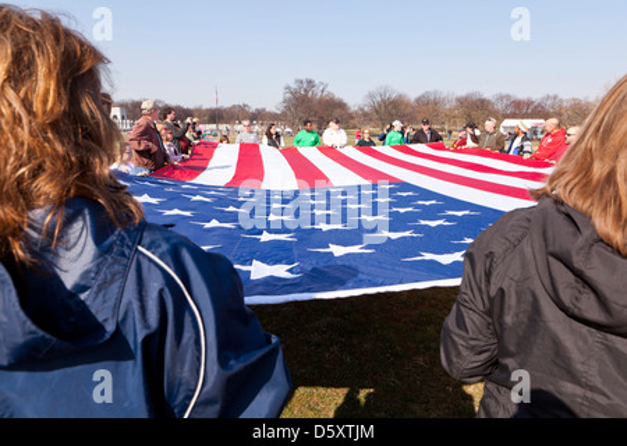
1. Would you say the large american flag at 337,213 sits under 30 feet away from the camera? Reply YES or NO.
YES
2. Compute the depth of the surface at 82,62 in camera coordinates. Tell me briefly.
Approximately 5.8 feet.
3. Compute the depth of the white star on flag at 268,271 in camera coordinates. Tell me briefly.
11.7 feet.
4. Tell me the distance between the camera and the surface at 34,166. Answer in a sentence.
The depth is 5.6 feet.
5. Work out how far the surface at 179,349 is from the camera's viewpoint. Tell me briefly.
Depth: 5.9 feet.
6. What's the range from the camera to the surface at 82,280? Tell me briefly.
5.7 feet from the camera.
